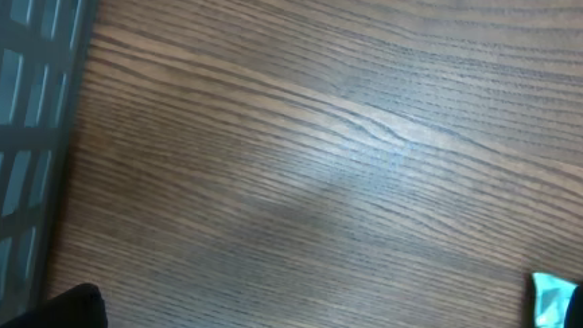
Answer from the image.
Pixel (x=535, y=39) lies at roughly 26.3 cm from the camera.
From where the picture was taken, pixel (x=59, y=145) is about 25.1 cm away.
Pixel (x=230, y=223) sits 26.5 cm from the camera.
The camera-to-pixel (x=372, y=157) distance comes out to 26.4 cm.
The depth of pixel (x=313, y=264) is 26.6 cm.
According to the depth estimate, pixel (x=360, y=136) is 26.4 cm from the camera.
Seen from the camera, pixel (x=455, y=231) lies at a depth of 26.5 cm.
